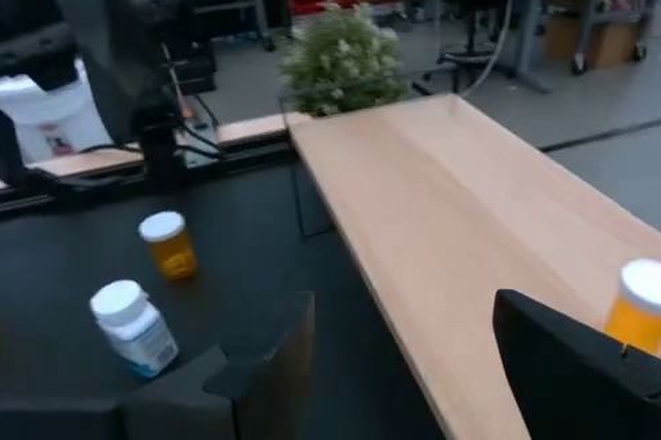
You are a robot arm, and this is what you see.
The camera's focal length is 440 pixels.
For an observer way out past the white bottle at x=131, y=322 and the tiny translucent orange pill bottle at x=657, y=295, facing the camera, which would be the background object, the white bottle at x=131, y=322 or the tiny translucent orange pill bottle at x=657, y=295?
(a) the tiny translucent orange pill bottle
(b) the white bottle
a
To line the white bottle at x=131, y=322 up vertically with the tiny translucent orange pill bottle at x=657, y=295 in the picture, must the white bottle at x=131, y=322 slide to the left?
(a) no
(b) yes
a
Would shoving the white bottle at x=131, y=322 rightward bring it closer to the middle of the picture?
(a) yes
(b) no
a
